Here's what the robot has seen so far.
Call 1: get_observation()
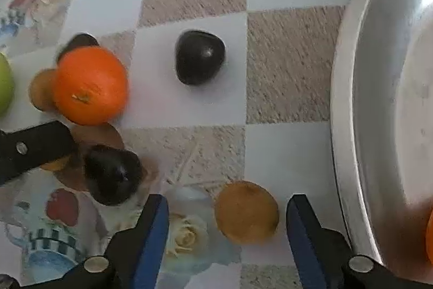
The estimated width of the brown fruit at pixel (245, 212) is 25 mm.
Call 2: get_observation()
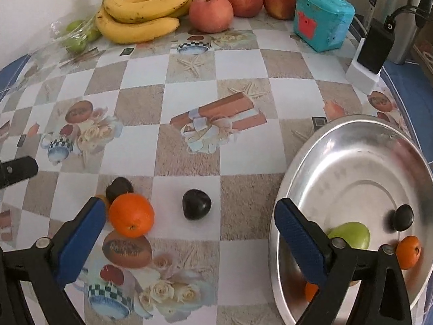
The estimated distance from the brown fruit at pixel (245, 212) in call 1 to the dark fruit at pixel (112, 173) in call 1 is 61 mm.
